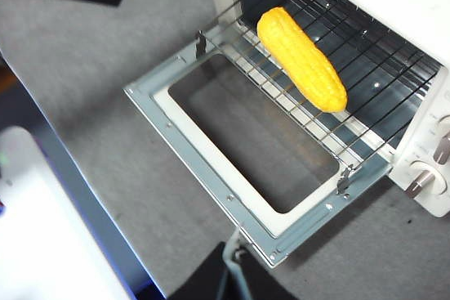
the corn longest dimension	5.1 inches
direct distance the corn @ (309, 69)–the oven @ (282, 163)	4.8 inches
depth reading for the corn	14.4 inches
